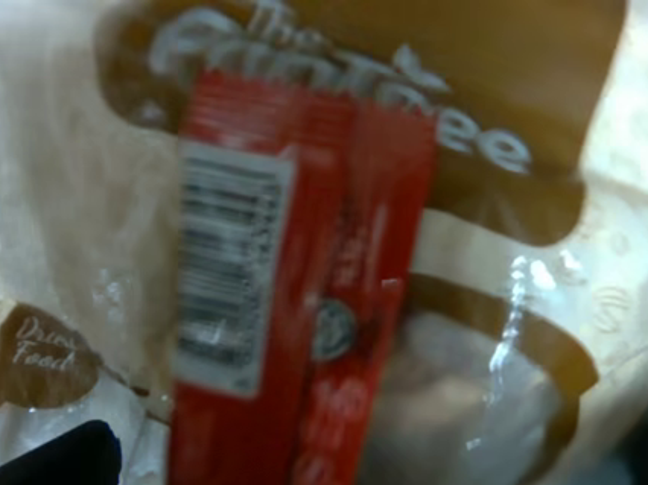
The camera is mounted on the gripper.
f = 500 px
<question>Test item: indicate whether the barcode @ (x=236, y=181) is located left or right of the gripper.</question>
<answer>Going by the photo, left.</answer>
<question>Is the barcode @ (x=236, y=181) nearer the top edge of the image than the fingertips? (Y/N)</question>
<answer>Y.</answer>
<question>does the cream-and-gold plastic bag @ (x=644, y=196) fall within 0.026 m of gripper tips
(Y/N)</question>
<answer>N</answer>
